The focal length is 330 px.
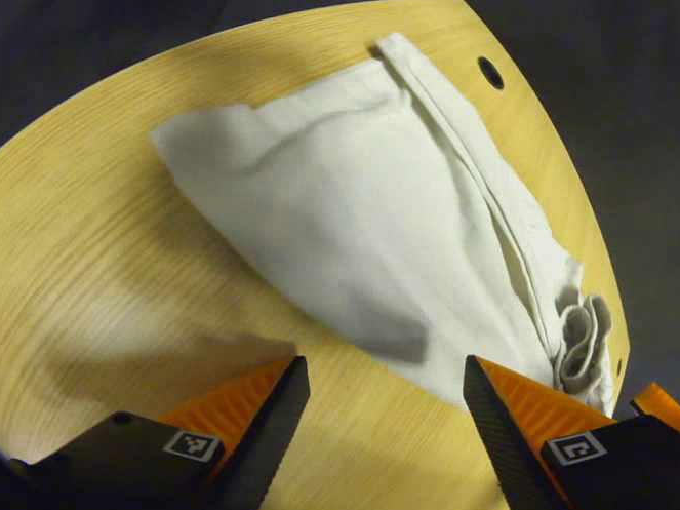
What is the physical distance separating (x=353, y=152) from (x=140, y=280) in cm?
12.5

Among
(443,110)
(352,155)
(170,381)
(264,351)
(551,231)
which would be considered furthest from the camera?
(551,231)

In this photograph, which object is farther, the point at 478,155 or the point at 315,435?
the point at 478,155

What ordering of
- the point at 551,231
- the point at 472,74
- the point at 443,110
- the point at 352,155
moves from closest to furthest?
the point at 352,155 < the point at 443,110 < the point at 472,74 < the point at 551,231

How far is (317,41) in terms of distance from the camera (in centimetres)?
17.0

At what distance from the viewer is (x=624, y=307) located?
0.628m

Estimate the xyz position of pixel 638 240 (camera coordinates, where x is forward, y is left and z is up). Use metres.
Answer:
(0.477, -0.620, 0.017)

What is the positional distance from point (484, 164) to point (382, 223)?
0.114 m

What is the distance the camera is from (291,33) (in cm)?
15.9

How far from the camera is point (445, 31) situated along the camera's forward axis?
28.5cm

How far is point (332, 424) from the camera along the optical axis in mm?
148

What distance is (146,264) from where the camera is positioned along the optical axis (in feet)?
0.361

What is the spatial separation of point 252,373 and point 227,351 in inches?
0.58

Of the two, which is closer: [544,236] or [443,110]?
[443,110]

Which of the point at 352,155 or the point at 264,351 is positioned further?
the point at 352,155

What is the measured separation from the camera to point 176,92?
0.120 meters

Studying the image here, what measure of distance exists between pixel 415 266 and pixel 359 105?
4.55 inches

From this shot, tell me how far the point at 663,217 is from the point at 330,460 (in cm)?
70.1

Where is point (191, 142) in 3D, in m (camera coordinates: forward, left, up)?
(0.118, 0.063, 0.050)

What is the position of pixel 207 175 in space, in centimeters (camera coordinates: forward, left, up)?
(12.3, 5.5, 3.5)

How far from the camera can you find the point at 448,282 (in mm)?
195

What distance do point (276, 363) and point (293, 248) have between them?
57 millimetres

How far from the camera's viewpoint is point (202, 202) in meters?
0.123
